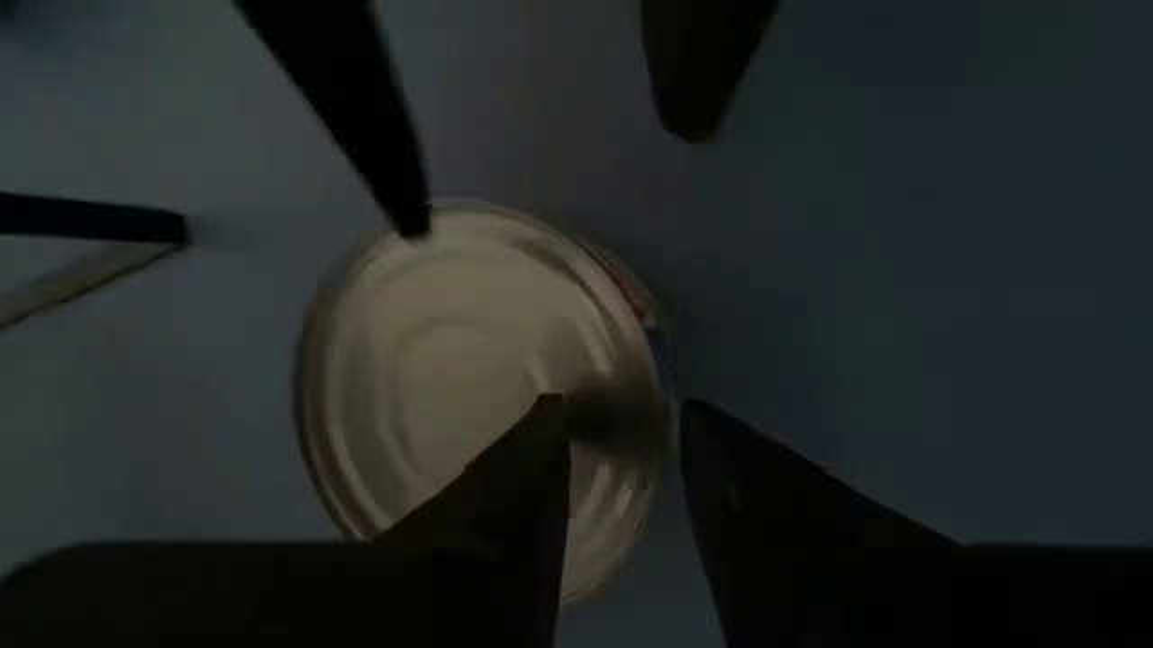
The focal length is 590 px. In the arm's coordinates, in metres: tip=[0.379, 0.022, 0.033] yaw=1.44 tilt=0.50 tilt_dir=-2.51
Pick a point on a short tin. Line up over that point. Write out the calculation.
Short tin: pixel (451, 360)
Going straight down, the gripper lands at: (637, 428)
Offset right in the picture ≈ -0.038 m
Offset up in the picture ≈ 0.013 m
Picture right, in the arm's axes = (cos(yaw), sin(yaw)) = (cos(1.44), sin(1.44)) = (0.130, 0.991)
Picture up, in the arm's axes = (-sin(yaw), cos(yaw)) = (-0.991, 0.130)
Move = offset right × picture right + offset up × picture up = -0.038 × (0.130, 0.991) + 0.013 × (-0.991, 0.130) = (-0.018, -0.036) m
Goal = tip + move = (0.379, 0.022) + (-0.018, -0.036) = (0.361, -0.014) m
Distance to move = √((-0.018)² + (-0.036)²) = 0.040 m
Lined up already (within 0.02 m)? 0.040 ≥ 0.02, so no
